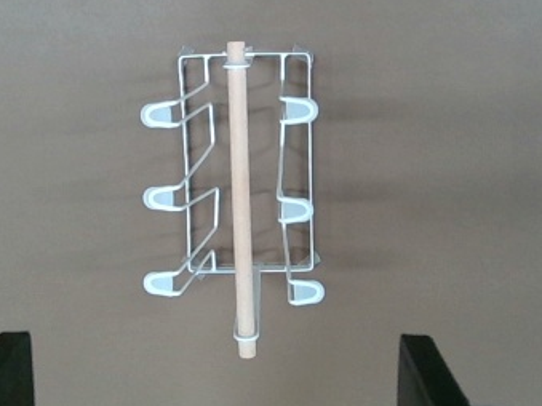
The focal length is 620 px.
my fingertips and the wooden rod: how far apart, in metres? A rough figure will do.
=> 0.32
